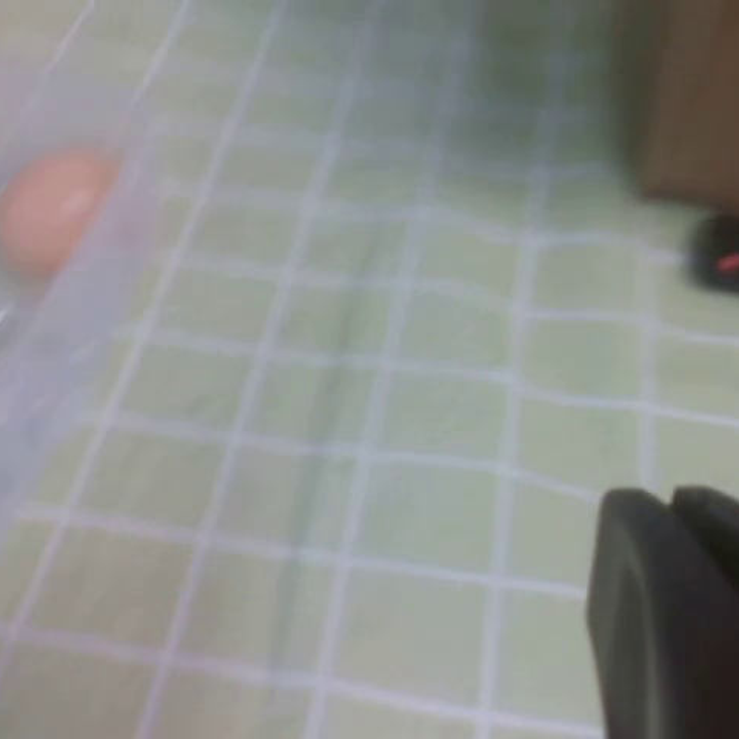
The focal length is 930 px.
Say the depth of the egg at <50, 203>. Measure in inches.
Somewhere near 13.3 in.

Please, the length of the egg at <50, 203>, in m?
It's about 0.054 m long.

